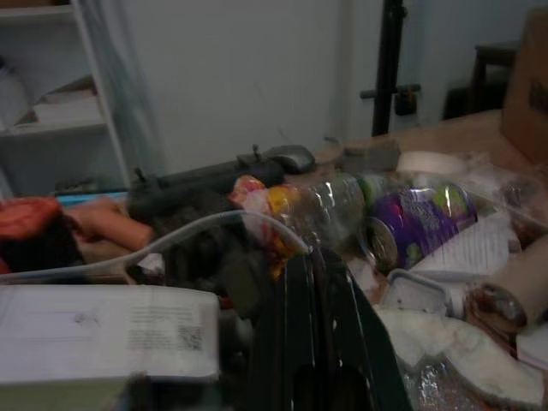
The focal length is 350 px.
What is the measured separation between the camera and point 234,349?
0.250 m

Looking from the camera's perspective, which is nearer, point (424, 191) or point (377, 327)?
point (377, 327)

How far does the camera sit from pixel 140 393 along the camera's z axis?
0.662 feet

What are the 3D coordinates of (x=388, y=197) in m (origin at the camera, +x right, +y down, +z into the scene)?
(0.101, -0.005, 0.321)

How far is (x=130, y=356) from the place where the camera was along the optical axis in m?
0.201

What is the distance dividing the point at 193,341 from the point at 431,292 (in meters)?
0.184

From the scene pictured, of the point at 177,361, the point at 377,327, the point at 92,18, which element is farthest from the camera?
the point at 92,18

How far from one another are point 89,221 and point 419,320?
357mm

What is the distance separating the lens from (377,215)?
12.15 inches

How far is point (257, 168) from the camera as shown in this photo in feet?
1.494

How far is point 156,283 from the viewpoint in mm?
318

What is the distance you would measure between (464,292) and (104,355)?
9.96 inches

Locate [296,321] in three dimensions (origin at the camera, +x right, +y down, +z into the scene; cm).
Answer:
(0.3, 2.5, 7.3)

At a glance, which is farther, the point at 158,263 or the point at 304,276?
the point at 158,263

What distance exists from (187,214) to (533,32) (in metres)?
0.547

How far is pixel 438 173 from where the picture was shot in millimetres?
378

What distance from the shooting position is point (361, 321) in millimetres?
73

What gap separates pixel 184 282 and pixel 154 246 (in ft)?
0.138

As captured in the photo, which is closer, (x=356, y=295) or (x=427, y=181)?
(x=356, y=295)

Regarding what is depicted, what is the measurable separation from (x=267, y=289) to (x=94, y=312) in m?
0.111

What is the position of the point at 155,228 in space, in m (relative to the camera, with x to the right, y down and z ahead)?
(-0.118, 0.024, 0.324)

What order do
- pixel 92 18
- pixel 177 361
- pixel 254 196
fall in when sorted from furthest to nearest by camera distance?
pixel 92 18, pixel 254 196, pixel 177 361

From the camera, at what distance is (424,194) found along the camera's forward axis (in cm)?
32.6
